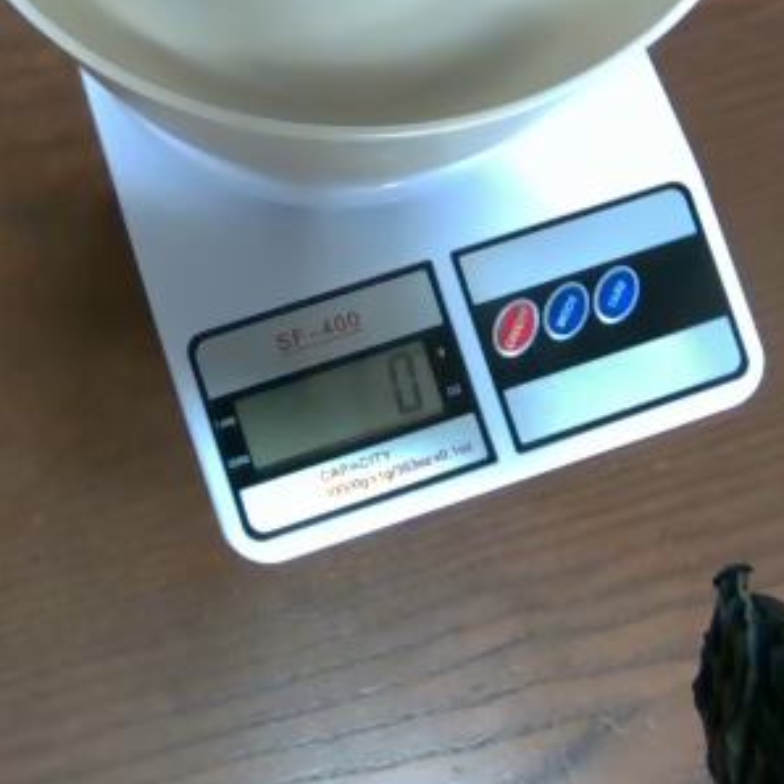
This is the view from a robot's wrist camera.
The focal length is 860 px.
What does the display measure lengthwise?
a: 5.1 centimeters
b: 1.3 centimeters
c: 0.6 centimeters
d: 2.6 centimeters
a
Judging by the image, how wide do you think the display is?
2.0 centimeters
